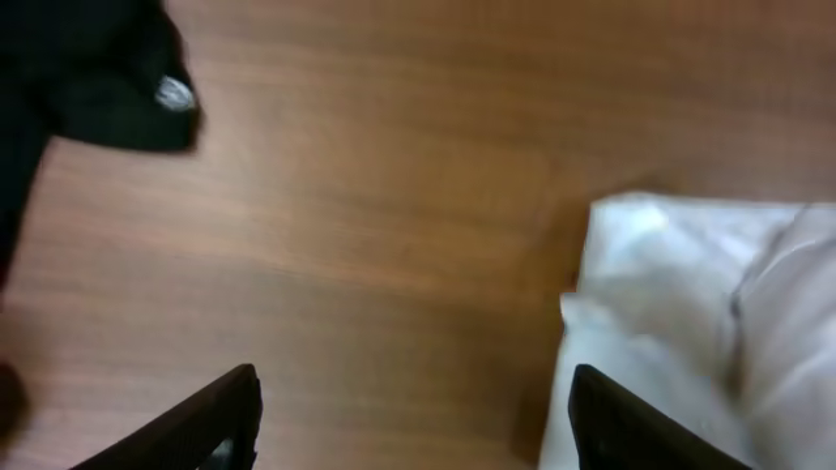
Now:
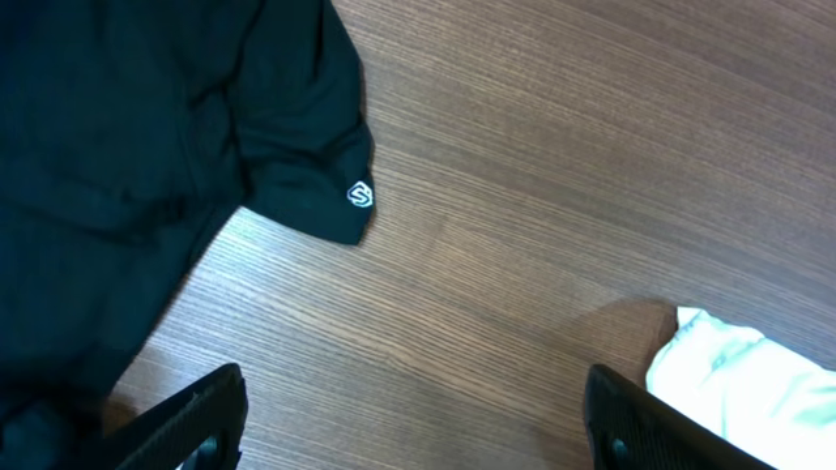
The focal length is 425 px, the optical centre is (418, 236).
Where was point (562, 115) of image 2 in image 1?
out of view
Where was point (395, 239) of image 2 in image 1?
[230, 138]
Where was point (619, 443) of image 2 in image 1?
on the gripper
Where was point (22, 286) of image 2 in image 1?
out of view
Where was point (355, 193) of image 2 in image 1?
[167, 93]
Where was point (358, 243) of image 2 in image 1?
[192, 150]
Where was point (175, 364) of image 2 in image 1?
[39, 314]
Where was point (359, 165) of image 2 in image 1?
[165, 63]
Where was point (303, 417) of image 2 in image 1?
[183, 337]
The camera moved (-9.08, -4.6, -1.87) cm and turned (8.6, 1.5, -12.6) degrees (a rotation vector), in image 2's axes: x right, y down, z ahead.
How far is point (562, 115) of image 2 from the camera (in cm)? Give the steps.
Match in image 1: out of view, so can't triangulate
Estimated depth ≈ 29.1 cm
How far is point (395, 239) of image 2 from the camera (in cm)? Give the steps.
Match in image 1: (230, 138)
Lens distortion: small
Without the rotation = (230, 138) rotated by (-8.6, -1.5, 12.6) degrees = (241, 163)
Disparity in x = 241 - 395 = -154 px
Pixels from centre = 241 - 418 = -177 px
Depth = (focal length · move right - pixels from centre · move ahead) / disparity = (425 · (-9.08) - (-177) · (-1.87)) / (-154) = (-3859 - 330.99) / (-154) = -4189.99 / (-154) = 27.2 cm
